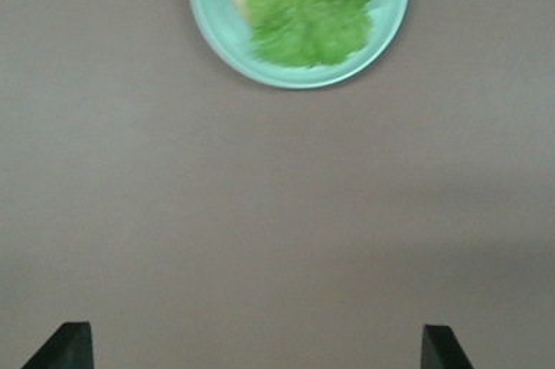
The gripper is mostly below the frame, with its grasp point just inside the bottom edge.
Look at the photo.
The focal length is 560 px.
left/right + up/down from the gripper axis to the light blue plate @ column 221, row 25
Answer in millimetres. You'd move 55 mm left and 144 mm up.
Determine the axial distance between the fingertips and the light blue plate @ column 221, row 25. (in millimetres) Roughly 368 mm.
